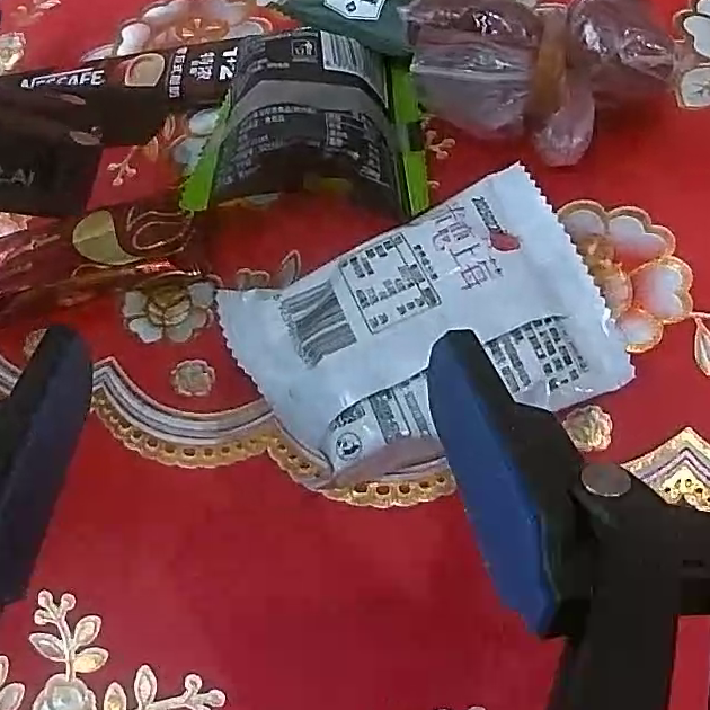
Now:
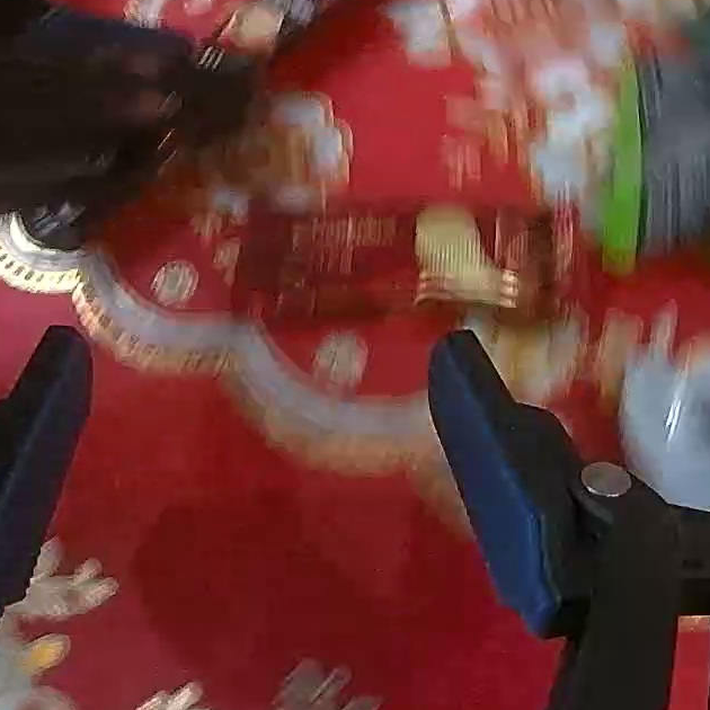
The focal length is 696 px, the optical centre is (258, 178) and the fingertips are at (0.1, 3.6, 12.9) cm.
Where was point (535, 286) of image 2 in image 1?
[165, 255]
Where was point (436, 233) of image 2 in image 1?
[87, 231]
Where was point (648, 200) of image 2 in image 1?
[222, 160]
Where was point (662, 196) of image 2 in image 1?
[228, 154]
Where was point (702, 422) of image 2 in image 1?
[297, 338]
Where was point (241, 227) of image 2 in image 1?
out of view
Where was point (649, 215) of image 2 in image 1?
[220, 172]
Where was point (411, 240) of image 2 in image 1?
[72, 241]
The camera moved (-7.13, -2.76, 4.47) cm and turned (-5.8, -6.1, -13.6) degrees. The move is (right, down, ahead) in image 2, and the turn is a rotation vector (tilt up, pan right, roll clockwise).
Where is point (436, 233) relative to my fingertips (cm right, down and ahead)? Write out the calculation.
Same point in image 1: (87, 231)
Lens distortion: small
Without the rotation = (87, 231) rotated by (5.8, 6.1, 13.6) degrees = (164, 128)
Parallax in x = 164 − 436 = -272 px
Pixels from centre = 164 − 258 = -94 px
Depth = (focal length × move right − pixels from centre × move ahead) ÷ parallax = (696 × (-7.13) − (-94) × 4.47) ÷ (-272) = (-4962.48 − (-420.18)) ÷ (-272) = -4542.3 ÷ (-272) = 16.7 cm
Right of the camera ≈ 4.4 cm
Down from the camera ≈ 1.4 cm
Offset = (right, down, depth) − fingertips = (4.4, 1.4, 16.7) − (0.1, 3.6, 12.9) = (4.3, -2.2, 3.8) cm
Is that point where the fingertips would close? no
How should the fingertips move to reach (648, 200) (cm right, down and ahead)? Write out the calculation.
Same point in image 1: (222, 160)
Lens distortion: too large to triangulate
Estimated depth ≈ 13.0 cm
Right of the camera ≈ 8.2 cm
Down from the camera ≈ 0.4 cm
Offset = (right, down, depth) − fingertips = (8.2, 0.4, 13.0) − (0.1, 3.6, 12.9) = (8.1, -3.2, 0.1) cm
Is that point where the fingertips would close? no
